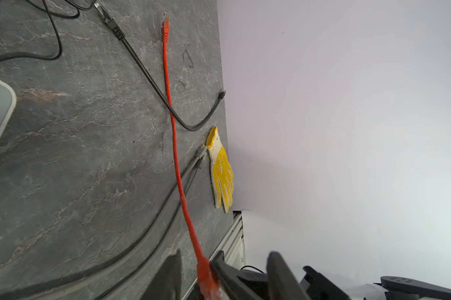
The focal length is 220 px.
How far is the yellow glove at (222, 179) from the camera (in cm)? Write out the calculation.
Physical span: about 23.0 cm
Endpoints: (214, 126), (227, 212)
Span in pixels = sqrt((227 - 214)^2 + (212 - 126)^2) = 87 px
Distance = focal length * physical span / span in pixels = 220 * 23.0 / 87 = 58.2 cm
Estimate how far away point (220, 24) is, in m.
0.747
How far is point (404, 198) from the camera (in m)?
0.627
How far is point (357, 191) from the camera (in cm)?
66.2
